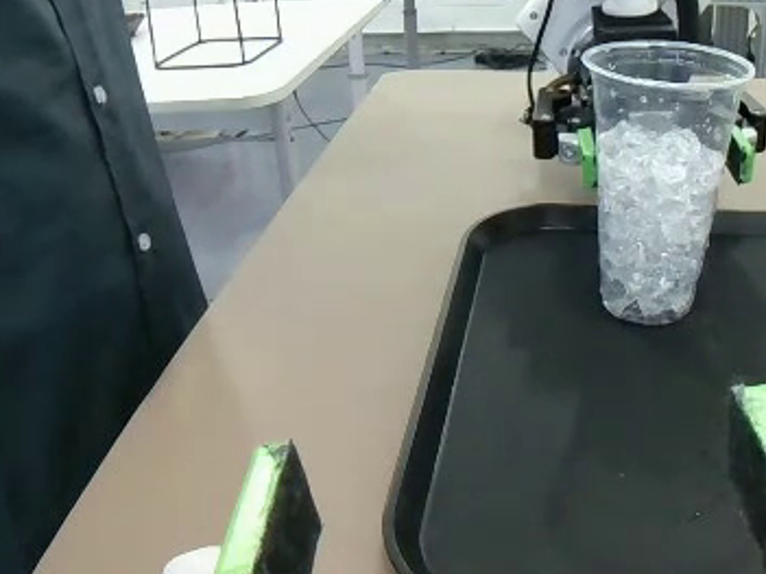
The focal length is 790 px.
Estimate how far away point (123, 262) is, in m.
0.449
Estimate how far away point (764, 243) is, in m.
0.528
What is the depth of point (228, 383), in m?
0.408
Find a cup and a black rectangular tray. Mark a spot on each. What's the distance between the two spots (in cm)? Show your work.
Cup: pixel (664, 94), depth ~ 37.6 cm
Black rectangular tray: pixel (566, 505), depth ~ 32.6 cm
Gap in the image plane ~ 19.0 cm
Depth gap = 37.6 - 32.6 = 5.0 cm
Straight-line distance = sqrt(gap in the image plane**2 + depth gap**2) = sqrt(19.0**2 + 5.0**2) = 19.6 cm
